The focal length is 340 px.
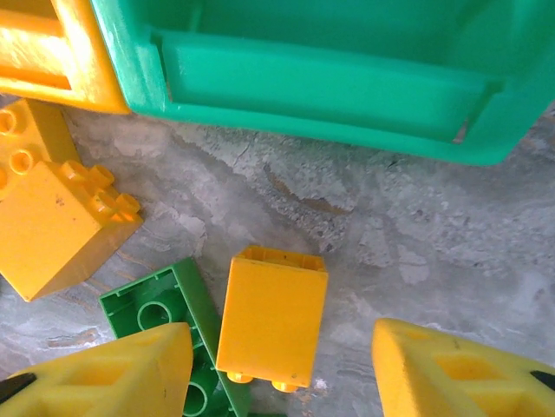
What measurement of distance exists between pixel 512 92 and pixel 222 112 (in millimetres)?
82

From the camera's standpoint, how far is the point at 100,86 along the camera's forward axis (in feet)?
0.35

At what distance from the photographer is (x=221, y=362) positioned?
0.363 feet

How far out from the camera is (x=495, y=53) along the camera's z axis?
0.10 m

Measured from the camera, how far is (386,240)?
0.450 ft

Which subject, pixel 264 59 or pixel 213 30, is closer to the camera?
pixel 264 59

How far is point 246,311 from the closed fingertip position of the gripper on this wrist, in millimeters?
20

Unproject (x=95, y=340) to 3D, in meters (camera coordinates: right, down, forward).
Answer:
(-0.080, 0.058, 0.148)

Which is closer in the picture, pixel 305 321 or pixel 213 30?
pixel 305 321

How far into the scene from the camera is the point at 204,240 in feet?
0.47

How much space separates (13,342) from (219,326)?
96 mm

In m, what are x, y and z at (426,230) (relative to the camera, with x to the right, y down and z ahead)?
(0.059, 0.009, 0.136)

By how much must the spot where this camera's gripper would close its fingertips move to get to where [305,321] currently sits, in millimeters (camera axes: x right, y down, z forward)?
(8, 1, 15)

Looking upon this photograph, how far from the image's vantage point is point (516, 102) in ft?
0.30

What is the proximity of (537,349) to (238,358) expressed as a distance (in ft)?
0.39

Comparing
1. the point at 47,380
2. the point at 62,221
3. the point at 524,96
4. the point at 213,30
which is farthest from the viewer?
the point at 213,30

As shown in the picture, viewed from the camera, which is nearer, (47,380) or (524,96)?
(47,380)

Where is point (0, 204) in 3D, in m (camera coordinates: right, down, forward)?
(-0.096, -0.001, 0.115)

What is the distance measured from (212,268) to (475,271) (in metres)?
0.11

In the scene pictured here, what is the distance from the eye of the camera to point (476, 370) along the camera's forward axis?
7.0 cm

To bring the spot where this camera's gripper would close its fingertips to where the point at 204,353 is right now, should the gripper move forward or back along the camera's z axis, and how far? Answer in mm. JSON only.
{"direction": "forward", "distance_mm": 37}

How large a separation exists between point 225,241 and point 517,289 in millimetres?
119

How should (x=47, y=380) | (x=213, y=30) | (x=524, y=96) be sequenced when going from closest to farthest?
(x=47, y=380)
(x=524, y=96)
(x=213, y=30)

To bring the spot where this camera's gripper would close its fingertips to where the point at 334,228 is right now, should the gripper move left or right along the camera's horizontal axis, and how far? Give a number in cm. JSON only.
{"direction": "right", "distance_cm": 2.2}

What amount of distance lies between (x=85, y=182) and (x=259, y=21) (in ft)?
0.30

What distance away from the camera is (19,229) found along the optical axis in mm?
115

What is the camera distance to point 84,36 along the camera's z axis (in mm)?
94
